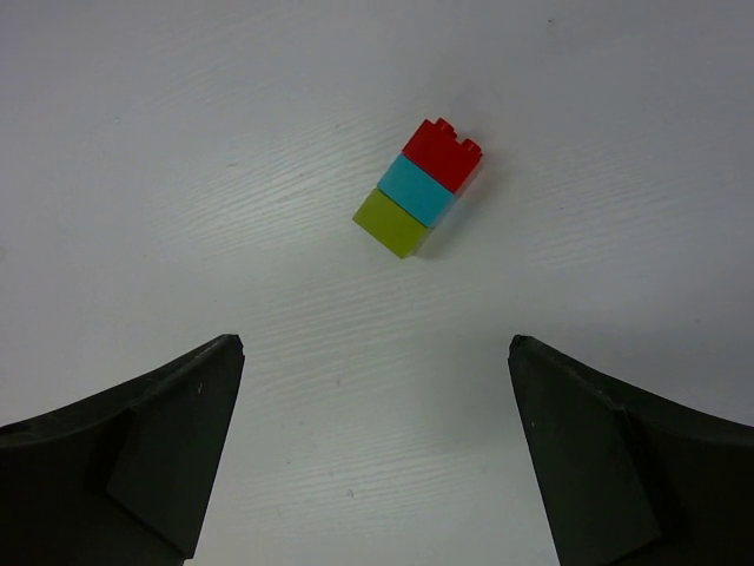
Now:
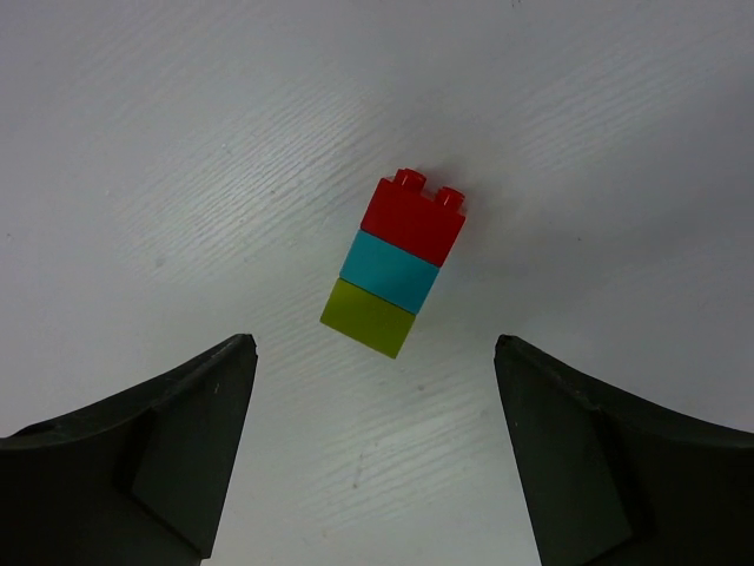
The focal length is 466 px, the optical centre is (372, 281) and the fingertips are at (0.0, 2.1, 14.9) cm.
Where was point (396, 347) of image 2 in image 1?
[406, 250]
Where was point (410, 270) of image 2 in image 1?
[431, 192]
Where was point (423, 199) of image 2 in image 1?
[453, 142]
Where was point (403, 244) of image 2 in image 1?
[430, 171]
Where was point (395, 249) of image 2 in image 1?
[423, 173]
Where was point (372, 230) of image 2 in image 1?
[409, 155]
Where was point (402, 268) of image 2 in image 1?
[425, 188]
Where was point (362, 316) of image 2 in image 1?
[386, 221]
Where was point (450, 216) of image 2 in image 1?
[470, 156]
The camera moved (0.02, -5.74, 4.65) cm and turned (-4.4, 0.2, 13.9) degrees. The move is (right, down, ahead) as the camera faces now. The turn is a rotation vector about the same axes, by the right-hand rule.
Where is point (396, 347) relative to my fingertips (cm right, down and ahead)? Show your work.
Same point in image 1: (406, 250)
Lens distortion: small
With the camera's turn undone = (406, 250) rotated by (4.4, -0.2, -13.9) degrees = (392, 207)
Disparity in y = 207 - 347 = -140 px
Pixels from centre = 207 - 281 = -74 px
Depth = (focal length * move down - pixels from centre * move ahead) / disparity = (466 * (-5.74) - (-74) * 4.65) / (-140) = (-2674.84 - (-344.1)) / (-140) = -2330.74 / (-140) = 16.6 cm
Right of the camera = (x - centre x) * depth / focal length = (396 - 372) * 16.6 / 466 = 0.9 cm
Down from the camera = (y - centre y) * depth / focal length = (347 - 281) * 16.6 / 466 = 2.4 cm
From the fingertips = (right, down, depth) - fingertips = (0.9, 2.4, 16.6) - (0.0, 2.1, 14.9) = (0.9, 0.3, 1.7) cm
Between the fingers? maybe
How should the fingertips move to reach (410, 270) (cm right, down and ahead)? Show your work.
Same point in image 1: (431, 192)
Lens distortion: small
With the camera's turn undone = (431, 192) rotated by (4.4, -0.2, -13.9) degrees = (403, 143)
Disparity in y = 143 - 270 = -127 px
Pixels from centre = 143 - 281 = -138 px
Depth = (focal length * move down - pixels from centre * move ahead) / disparity = (466 * (-5.74) - (-138) * 4.65) / (-127) = (-2674.84 - (-641.7)) / (-127) = -2033.14 / (-127) = 16.0 cm
Right of the camera = (x - centre x) * depth / focal length = (410 - 372) * 16.0 / 466 = 1.3 cm
Down from the camera = (y - centre y) * depth / focal length = (270 - 281) * 16.0 / 466 = -0.4 cm
From the fingertips = (right, down, depth) - fingertips = (1.3, -0.4, 16.0) - (0.0, 2.1, 14.9) = (1.3, -2.5, 1.1) cm
Between the fingers? no
